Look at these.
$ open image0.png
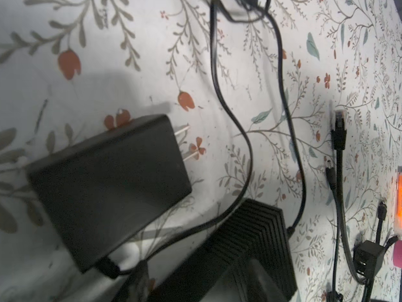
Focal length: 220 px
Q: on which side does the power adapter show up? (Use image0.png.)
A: left
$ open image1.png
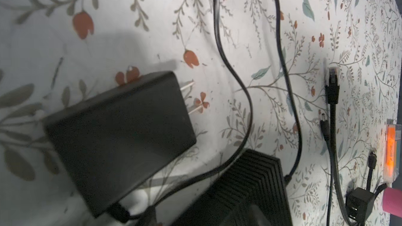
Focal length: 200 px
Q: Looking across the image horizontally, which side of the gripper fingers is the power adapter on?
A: left
